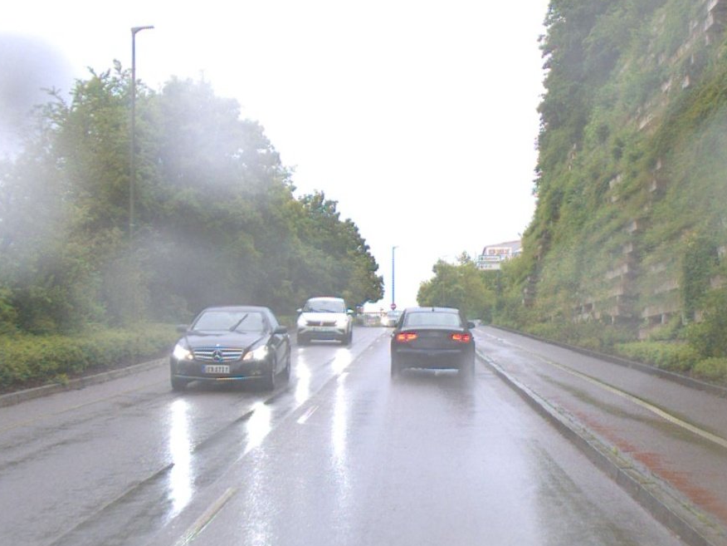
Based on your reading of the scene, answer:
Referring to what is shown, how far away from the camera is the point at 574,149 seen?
239ft

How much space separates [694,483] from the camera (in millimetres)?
10036

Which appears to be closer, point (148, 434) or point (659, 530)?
point (659, 530)

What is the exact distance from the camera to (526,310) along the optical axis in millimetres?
60237

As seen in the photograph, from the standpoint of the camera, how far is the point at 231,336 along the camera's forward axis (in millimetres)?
23879

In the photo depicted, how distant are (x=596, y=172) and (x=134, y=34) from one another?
2106cm

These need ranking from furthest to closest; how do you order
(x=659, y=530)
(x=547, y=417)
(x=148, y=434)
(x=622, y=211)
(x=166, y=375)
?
(x=622, y=211), (x=166, y=375), (x=547, y=417), (x=148, y=434), (x=659, y=530)

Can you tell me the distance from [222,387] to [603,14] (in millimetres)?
39009

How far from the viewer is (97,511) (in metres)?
9.75

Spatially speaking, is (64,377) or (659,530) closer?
(659,530)

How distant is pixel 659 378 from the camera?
23.1m

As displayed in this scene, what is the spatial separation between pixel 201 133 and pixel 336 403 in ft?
80.6

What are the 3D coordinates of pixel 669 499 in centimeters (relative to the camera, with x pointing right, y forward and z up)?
(220, 951, -155)

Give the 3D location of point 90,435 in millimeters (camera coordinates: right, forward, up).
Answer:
(-2969, 14738, -1685)

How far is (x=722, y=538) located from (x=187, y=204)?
118 ft

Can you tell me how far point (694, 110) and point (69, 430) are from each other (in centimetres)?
2576

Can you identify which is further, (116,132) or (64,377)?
(116,132)

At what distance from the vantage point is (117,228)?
1342 inches

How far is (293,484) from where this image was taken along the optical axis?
11258mm

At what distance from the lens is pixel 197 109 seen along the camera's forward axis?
44.0 metres

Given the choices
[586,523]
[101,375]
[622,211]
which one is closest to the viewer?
[586,523]

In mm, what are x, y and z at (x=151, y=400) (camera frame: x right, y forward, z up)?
(-3127, 20001, -1801)

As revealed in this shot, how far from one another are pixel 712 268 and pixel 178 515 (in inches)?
753
